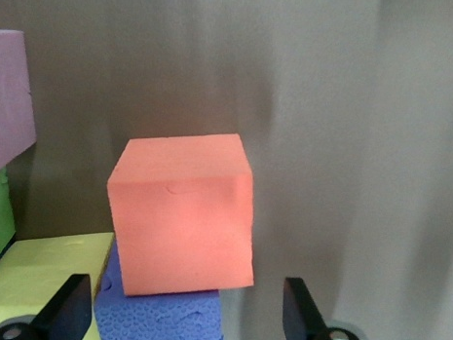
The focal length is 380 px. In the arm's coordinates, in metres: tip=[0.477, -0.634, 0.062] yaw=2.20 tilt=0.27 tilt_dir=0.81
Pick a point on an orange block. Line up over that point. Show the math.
Orange block: at (181, 212)
Going straight down, the gripper lands at: (187, 291)
Gap right in the picture ≈ -0.001 m
Gap up in the picture ≈ 0.040 m
Picture right, in the arm's axes = (cos(yaw), sin(yaw)) = (cos(2.20), sin(2.20)) = (-0.589, 0.808)
Picture up, in the arm's axes = (-sin(yaw), cos(yaw)) = (-0.808, -0.589)
Move = gap right × picture right + gap up × picture up = -0.001 × (-0.589, 0.808) + 0.040 × (-0.808, -0.589) = (-0.032, -0.024) m
New position = tip + move = (0.477, -0.634) + (-0.032, -0.024) = (0.445, -0.658) m
Distance to move = √((-0.032)² + (-0.024)²) = 0.040 m
Lined up before moving (within 0.02 m)? 0.040 ≥ 0.02, so no
